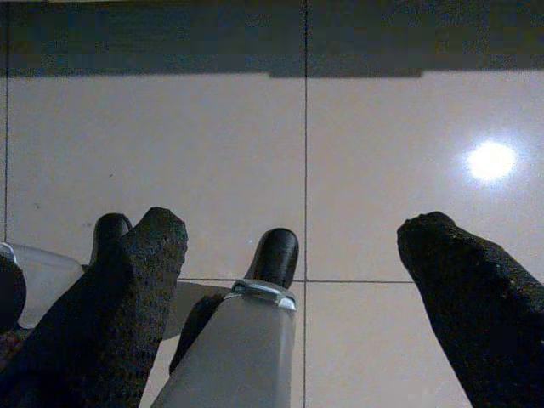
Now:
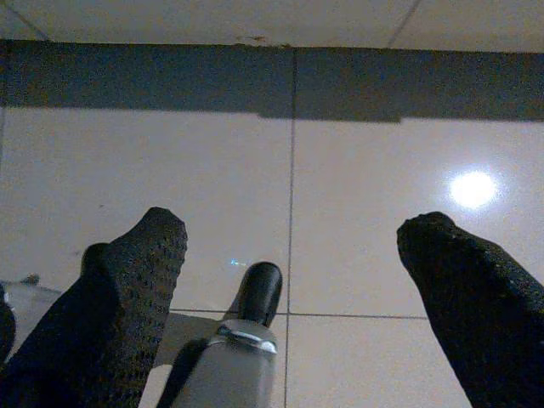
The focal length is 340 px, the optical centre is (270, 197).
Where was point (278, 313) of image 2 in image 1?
[295, 280]
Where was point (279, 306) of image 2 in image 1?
[296, 273]
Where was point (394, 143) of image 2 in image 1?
[414, 100]
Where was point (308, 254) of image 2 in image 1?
[324, 220]
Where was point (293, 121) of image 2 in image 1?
[306, 80]
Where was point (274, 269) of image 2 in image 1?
[290, 234]
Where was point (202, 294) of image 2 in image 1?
[217, 263]
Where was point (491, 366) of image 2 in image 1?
on the gripper
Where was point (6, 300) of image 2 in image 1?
[16, 261]
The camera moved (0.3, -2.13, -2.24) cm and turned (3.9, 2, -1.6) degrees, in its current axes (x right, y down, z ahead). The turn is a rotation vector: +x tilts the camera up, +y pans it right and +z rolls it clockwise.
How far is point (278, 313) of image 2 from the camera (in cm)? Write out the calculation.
In image 1: (295, 280)
Lens distortion: small
Without the rotation = (295, 280) rotated by (-3.9, -2, 1.6) degrees = (281, 305)
Shift in y = 305 - 313 = -8 px, too small to triangulate
Depth: about 62.3 cm
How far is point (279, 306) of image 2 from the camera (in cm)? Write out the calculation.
In image 1: (296, 273)
Lens distortion: small
Without the rotation = (296, 273) rotated by (-3.9, -2, 1.6) degrees = (282, 298)
Shift in y = 298 - 306 = -8 px, too small to triangulate
Depth: about 62.4 cm
